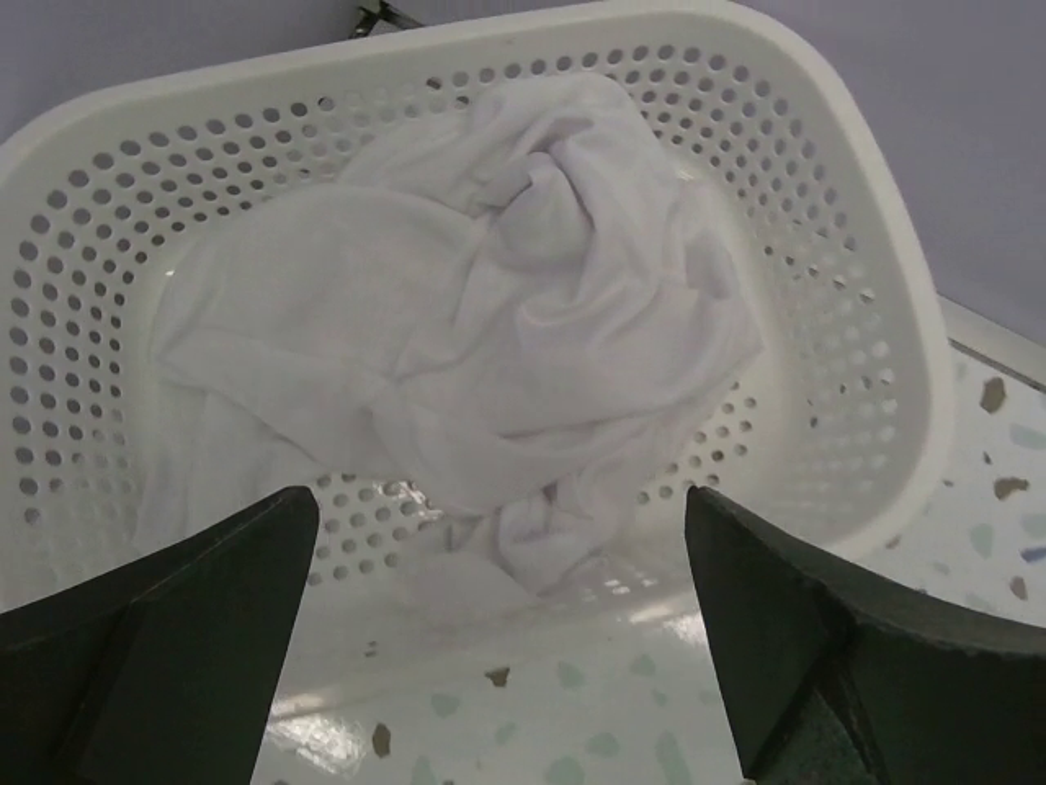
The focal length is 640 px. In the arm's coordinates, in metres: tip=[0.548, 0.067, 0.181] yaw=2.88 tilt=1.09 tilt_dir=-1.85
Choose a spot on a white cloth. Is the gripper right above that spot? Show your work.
White cloth: pixel (499, 318)
Going straight down, the gripper lands at: (501, 529)
Error right in the picture ≈ -0.002 m
Error up in the picture ≈ 0.094 m
Picture right, in the arm's axes = (cos(yaw), sin(yaw)) = (cos(2.88), sin(2.88)) = (-0.966, 0.259)
Picture up, in the arm's axes = (-sin(yaw), cos(yaw)) = (-0.259, -0.966)
Move = error right × picture right + error up × picture up = -0.002 × (-0.966, 0.259) + 0.094 × (-0.259, -0.966) = (-0.022, -0.091) m
Goal = tip + move = (0.548, 0.067) + (-0.022, -0.091) = (0.526, -0.024) m
Length of the move = √((-0.022)² + (-0.091)²) = 0.094 m
Lined up (within 0.02 m)? 0.094 ≥ 0.02, so no
